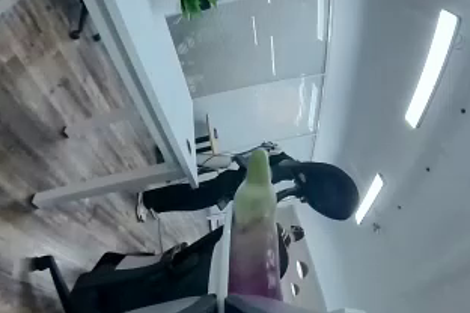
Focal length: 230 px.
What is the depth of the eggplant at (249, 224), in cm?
13.8
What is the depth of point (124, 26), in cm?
40.3
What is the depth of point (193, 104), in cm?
293.2
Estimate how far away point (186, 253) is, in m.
0.734
